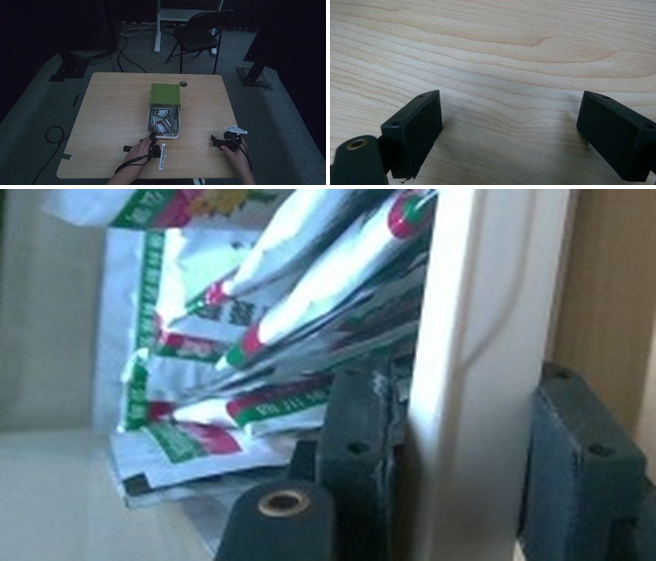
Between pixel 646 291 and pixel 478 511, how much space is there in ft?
0.208

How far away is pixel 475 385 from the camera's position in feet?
0.257

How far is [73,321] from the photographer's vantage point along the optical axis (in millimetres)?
186

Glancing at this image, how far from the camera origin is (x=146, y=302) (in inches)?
7.00

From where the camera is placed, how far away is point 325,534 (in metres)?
0.065

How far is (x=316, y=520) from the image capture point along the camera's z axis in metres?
0.068

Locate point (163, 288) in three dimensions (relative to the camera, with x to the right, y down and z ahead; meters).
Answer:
(-0.045, -0.024, 0.175)

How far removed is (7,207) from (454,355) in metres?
0.152

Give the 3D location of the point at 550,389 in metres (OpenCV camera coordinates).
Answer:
(0.031, 0.002, 0.082)

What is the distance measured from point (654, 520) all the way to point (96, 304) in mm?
165

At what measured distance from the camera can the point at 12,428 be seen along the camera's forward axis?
183mm

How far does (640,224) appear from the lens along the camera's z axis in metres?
0.115

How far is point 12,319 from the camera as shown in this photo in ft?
0.595

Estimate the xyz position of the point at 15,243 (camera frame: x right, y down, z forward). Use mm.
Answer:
(-86, -36, 180)

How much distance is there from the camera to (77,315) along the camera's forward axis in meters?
0.186

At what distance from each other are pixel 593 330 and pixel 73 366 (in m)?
0.145
